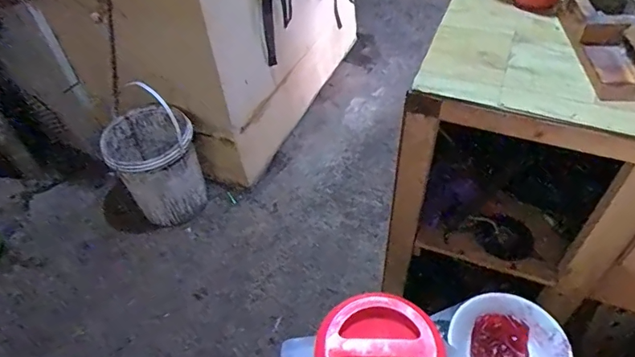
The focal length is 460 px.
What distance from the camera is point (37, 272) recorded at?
6.038ft

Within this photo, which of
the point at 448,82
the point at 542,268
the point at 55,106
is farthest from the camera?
the point at 55,106

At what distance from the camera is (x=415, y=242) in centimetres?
84.8

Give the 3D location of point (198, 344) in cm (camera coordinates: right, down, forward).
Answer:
(-38.5, 53.9, 150.5)

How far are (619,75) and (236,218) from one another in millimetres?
1470

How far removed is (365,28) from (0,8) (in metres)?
1.736

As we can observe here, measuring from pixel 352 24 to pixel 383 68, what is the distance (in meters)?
0.264

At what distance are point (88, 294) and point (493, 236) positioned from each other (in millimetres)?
1607

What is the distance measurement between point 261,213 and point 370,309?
4.583 ft

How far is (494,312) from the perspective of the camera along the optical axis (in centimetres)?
67.4

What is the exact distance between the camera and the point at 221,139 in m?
1.790

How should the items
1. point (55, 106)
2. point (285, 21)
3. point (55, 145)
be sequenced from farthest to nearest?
point (55, 145) → point (55, 106) → point (285, 21)

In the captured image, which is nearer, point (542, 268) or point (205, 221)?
point (542, 268)

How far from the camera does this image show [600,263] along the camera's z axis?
0.699 meters

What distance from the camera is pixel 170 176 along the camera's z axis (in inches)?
66.14

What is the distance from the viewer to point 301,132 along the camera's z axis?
81.29 inches

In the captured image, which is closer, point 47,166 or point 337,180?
point 337,180

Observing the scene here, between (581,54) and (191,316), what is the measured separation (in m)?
1.410

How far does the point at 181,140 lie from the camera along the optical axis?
156.7 centimetres

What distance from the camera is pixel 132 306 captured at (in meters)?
1.731

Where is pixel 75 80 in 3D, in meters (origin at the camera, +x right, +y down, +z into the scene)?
(-0.905, -0.366, 1.736)

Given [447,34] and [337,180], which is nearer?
[447,34]

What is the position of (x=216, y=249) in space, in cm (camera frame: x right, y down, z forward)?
(-39.0, 27.5, 179.0)
